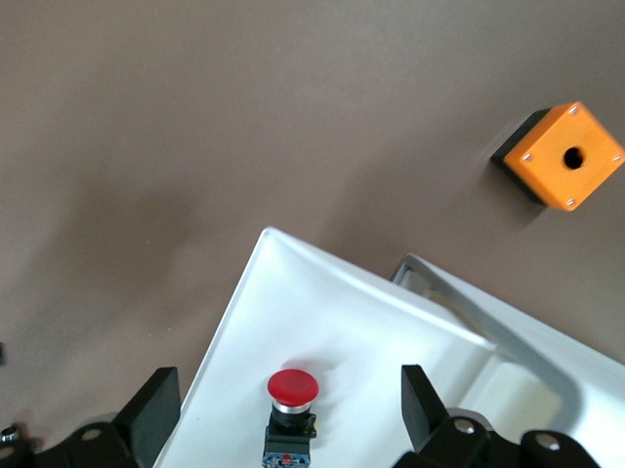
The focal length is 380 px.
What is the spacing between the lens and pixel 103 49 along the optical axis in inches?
15.33

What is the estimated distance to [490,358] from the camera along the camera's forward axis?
248 millimetres

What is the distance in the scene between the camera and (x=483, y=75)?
0.399 m

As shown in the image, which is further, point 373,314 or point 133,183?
point 133,183

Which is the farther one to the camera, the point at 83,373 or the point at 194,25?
the point at 83,373

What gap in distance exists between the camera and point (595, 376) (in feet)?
0.737

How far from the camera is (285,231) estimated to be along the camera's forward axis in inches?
16.98

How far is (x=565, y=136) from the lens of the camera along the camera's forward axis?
353 millimetres

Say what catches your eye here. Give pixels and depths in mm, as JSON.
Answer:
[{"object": "button", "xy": [290, 402], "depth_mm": 270}]

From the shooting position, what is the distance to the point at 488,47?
394mm

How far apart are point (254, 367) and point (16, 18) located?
423 millimetres

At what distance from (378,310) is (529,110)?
295mm

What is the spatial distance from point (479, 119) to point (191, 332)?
1.347 feet

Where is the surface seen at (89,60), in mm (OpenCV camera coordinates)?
(-236, -183, 391)

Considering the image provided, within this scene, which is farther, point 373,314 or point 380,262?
point 380,262

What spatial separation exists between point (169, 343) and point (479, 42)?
1.598 feet

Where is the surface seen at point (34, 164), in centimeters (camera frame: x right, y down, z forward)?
(-30.8, -7.9, 41.2)

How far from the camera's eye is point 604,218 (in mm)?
433
